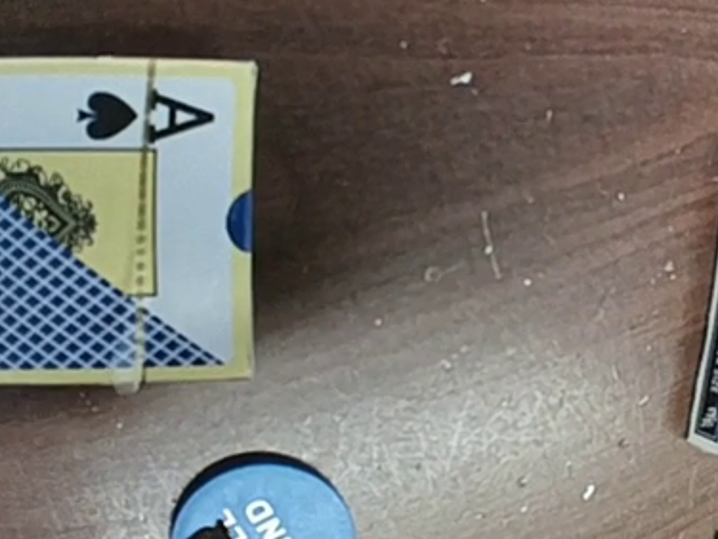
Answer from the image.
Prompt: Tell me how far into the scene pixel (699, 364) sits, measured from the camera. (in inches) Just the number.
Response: 7.6

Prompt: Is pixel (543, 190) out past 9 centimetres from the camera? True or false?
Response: True.

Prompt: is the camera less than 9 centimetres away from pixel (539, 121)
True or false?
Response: False.

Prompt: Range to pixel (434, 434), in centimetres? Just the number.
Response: 16.9

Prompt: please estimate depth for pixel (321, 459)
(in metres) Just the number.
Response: 0.161

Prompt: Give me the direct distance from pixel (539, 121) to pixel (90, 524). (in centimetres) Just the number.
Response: 15.8

